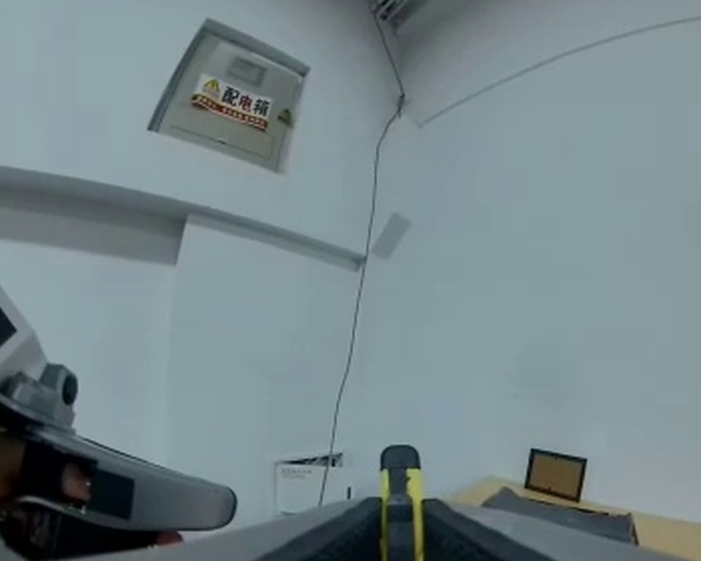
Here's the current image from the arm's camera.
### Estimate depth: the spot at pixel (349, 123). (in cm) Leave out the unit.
128.7

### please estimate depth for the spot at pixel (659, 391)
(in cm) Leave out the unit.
42.1

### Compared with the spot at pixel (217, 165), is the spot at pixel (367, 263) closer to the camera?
no

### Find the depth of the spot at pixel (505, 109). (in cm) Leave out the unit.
98.0

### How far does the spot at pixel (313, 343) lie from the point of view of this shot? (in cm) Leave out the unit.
109.3

